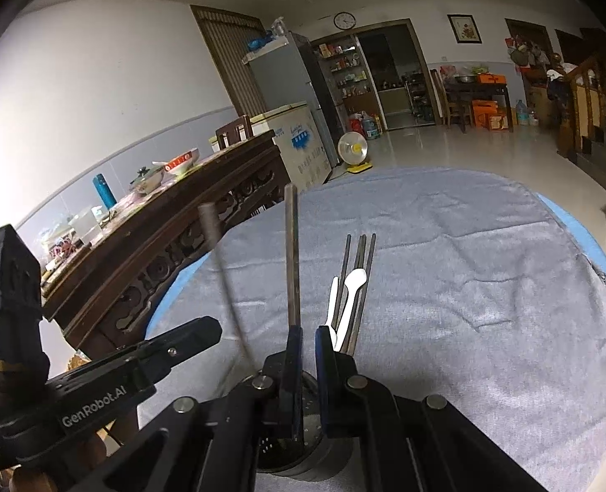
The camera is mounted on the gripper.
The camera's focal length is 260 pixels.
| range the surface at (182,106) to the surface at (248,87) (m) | 1.05 |
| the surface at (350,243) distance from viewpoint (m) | 0.44 |
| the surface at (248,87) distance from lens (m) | 2.39 |
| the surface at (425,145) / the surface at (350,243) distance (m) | 3.00 |
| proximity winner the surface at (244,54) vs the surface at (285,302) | surface at (285,302) |
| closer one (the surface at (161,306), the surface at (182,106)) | surface at (161,306) |
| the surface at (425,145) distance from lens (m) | 2.75 |
